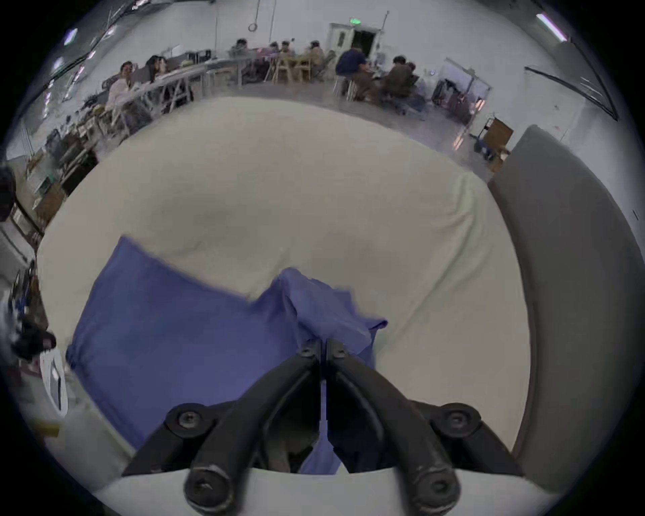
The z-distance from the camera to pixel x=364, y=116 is 236.9 centimetres.
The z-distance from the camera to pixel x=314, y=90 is 289.2 centimetres.
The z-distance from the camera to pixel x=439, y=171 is 66.0 centimetres.
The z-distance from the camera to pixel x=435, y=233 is 44.1 centimetres.
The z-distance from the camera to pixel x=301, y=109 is 77.6 centimetres.
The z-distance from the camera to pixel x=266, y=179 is 43.6 centimetres.
